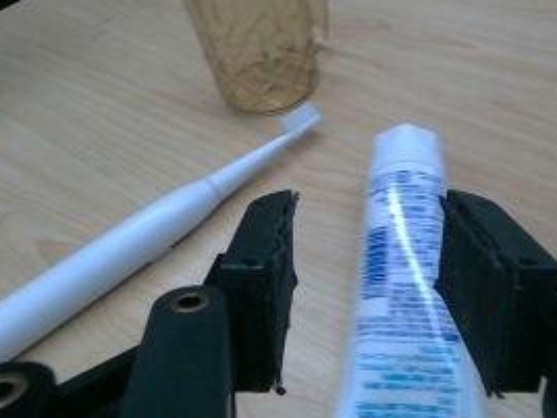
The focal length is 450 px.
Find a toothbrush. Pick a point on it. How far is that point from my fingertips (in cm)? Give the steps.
Where the fingertips would meet: at (365, 223), depth: about 11.2 cm
Toothbrush: at (7, 327), depth: about 20.4 cm
Ahead = object depth - fingertip depth = 20.4 - 11.2 = 9.2 cm
Right of the fingertips: about -15.6 cm
Down from the fingertips: about 5.3 cm
Straight-line distance = sqrt(ahead^2 + right^2 + down^2) = sqrt(9.2^2 + (-15.6)^2 + 5.3^2) = 18.9 cm
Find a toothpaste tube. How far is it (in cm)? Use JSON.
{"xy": [412, 394], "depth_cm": 16.1}
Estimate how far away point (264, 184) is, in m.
0.266
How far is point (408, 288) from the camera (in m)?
0.178
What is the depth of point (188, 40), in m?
0.392
